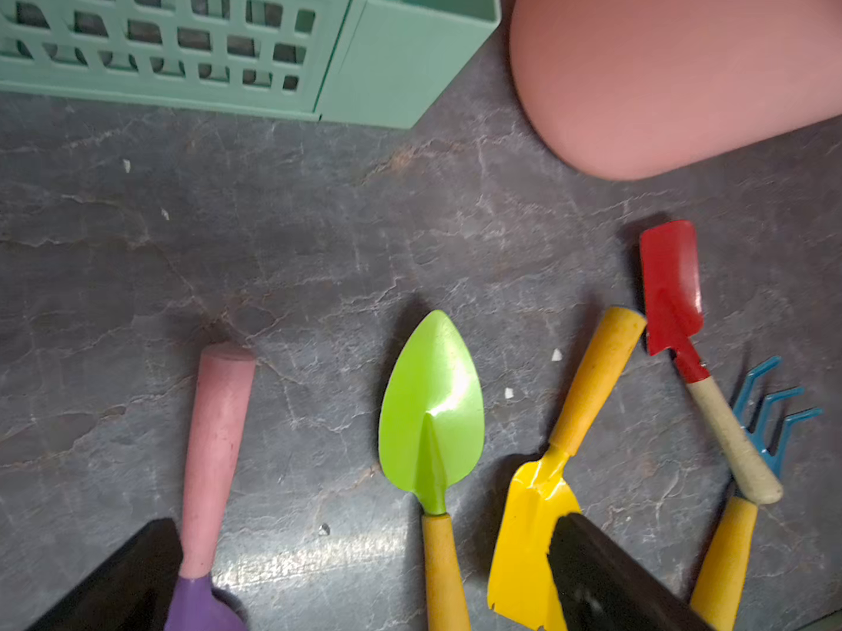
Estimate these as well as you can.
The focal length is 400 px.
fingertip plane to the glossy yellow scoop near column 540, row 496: 121 millimeters
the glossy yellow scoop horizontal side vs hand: Right
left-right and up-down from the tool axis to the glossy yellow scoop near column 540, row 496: 117 millimeters to the right, then 135 millimeters down
